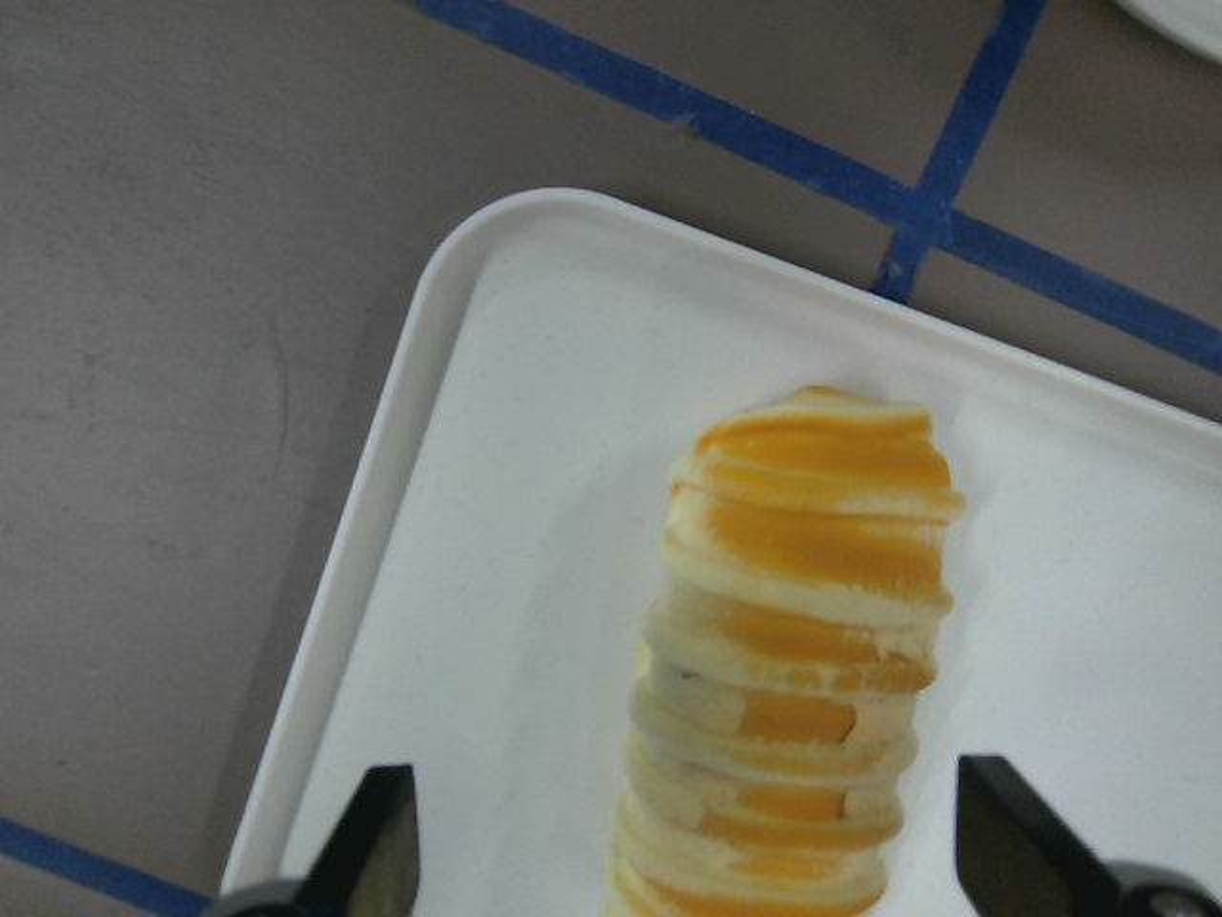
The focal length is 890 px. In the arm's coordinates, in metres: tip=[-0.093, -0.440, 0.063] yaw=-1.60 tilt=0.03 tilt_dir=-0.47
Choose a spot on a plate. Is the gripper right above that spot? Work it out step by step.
Plate: at (587, 329)
Spot straight below the gripper: (667, 708)
Offset right in the picture ≈ -0.016 m
Offset up in the picture ≈ 0.084 m
Picture right, in the arm's axes = (cos(yaw), sin(yaw)) = (cos(-1.60), sin(-1.60)) = (-0.029, -1.000)
Picture up, in the arm's axes = (-sin(yaw), cos(yaw)) = (1.000, -0.029)
Move = offset right × picture right + offset up × picture up = -0.016 × (-0.029, -1.000) + 0.084 × (1.000, -0.029) = (0.084, 0.014) m
Target = tip + move = (-0.093, -0.440) + (0.084, 0.014) = (-0.009, -0.426) m
Distance to move = √(0.084² + 0.014²) = 0.085 m
Lined up (within 0.02 m)? 0.085 ≥ 0.02, so no
